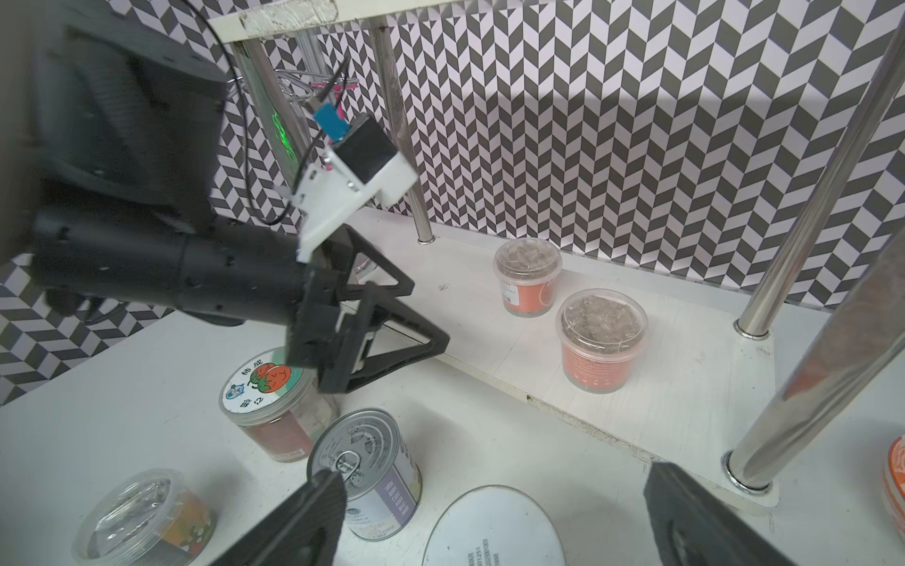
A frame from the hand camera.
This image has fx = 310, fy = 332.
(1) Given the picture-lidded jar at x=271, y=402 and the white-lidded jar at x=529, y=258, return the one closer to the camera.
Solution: picture-lidded jar
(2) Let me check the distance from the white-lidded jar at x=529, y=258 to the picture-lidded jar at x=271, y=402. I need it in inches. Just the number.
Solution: 12
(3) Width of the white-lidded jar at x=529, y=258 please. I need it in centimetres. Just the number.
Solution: 7
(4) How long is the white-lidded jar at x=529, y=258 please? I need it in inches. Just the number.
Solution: 4
